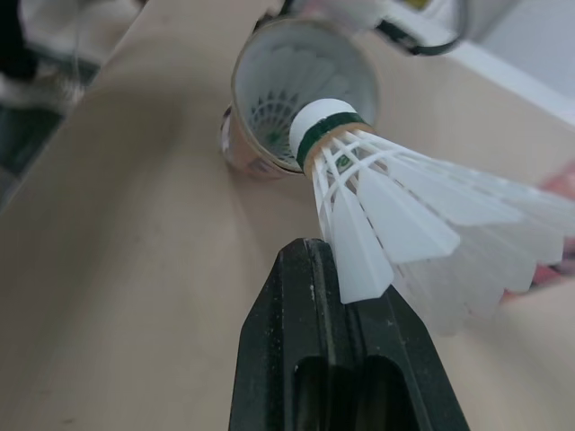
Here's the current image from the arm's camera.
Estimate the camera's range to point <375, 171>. 3.3 in
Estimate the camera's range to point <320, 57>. 7.2 in
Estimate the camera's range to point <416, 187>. 3.2 in
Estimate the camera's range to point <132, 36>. 11.9 in
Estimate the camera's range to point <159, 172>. 9.5 in
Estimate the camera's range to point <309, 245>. 3.0 in
